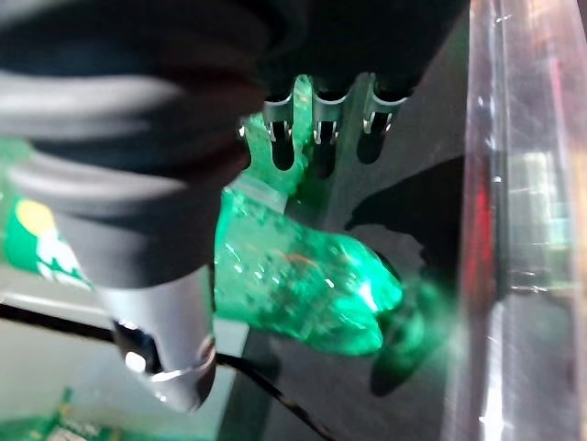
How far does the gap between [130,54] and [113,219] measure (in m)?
0.028

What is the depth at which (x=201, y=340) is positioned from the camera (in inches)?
3.35

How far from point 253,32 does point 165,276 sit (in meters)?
0.052

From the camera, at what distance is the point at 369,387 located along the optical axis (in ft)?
0.575

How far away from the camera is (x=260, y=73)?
7.6 centimetres

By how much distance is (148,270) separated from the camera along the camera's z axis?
6.4 cm

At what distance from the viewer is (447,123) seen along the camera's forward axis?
0.192 m

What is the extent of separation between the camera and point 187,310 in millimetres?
76

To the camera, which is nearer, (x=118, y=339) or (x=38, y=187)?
(x=38, y=187)

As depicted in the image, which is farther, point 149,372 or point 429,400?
point 429,400

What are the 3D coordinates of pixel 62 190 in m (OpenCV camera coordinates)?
(-0.037, -0.007, 0.049)

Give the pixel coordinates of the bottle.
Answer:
(303, 284)

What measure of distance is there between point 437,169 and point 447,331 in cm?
9.9

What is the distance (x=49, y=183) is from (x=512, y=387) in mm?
206

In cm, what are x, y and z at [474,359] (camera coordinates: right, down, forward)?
(10.1, 6.5, 15.0)

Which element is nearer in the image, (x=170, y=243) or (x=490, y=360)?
(x=170, y=243)

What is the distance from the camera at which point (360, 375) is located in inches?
7.16

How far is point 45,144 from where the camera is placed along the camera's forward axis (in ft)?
0.153
